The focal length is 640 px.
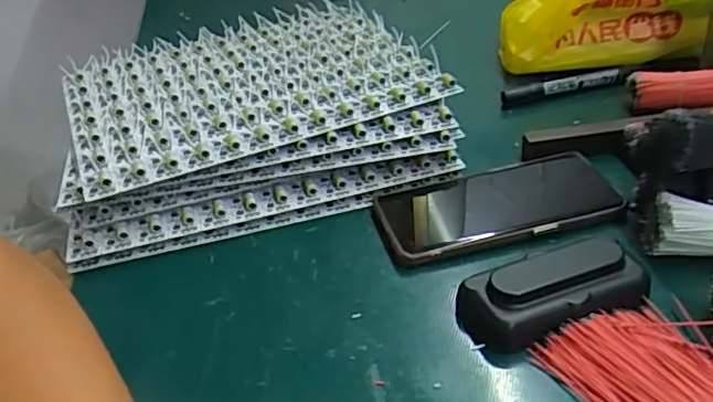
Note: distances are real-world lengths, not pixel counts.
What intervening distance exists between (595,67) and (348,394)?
1.288 ft

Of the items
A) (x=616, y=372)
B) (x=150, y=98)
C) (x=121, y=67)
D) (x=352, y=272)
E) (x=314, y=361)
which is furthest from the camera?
(x=121, y=67)

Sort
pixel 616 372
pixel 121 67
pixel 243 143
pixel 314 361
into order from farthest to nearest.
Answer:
pixel 121 67, pixel 243 143, pixel 314 361, pixel 616 372

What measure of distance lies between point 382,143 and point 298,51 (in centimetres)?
16.8

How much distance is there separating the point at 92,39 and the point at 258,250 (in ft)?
3.235

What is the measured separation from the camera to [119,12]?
1.174 metres

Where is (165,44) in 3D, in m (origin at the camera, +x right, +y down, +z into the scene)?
(-0.191, -0.156, 0.637)

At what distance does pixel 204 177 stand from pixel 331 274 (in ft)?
0.391

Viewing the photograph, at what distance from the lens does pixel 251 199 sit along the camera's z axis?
460mm

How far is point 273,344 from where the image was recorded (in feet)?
1.201

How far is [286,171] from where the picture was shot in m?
0.465

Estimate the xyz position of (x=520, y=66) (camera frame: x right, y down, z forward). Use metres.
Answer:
(0.154, -0.126, 0.598)

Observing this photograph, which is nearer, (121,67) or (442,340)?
(442,340)

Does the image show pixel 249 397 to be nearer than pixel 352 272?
Yes

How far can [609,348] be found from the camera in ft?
1.086

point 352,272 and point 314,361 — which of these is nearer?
point 314,361

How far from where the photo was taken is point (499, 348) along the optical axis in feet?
1.157

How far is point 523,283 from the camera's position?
35.1 centimetres

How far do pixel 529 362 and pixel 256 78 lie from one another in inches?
13.05

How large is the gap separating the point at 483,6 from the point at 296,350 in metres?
0.789

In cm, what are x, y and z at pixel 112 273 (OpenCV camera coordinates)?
(-16.6, 4.9, 43.3)

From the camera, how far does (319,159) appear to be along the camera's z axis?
1.531ft

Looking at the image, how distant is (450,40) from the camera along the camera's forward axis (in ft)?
3.305
